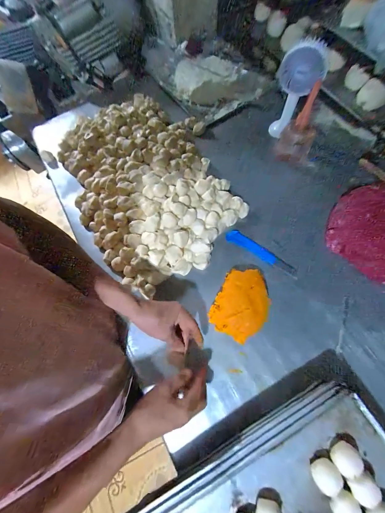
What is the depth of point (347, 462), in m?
0.319
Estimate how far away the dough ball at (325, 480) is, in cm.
33.3
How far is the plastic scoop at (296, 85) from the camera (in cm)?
61.1
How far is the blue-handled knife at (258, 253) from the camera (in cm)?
55.7
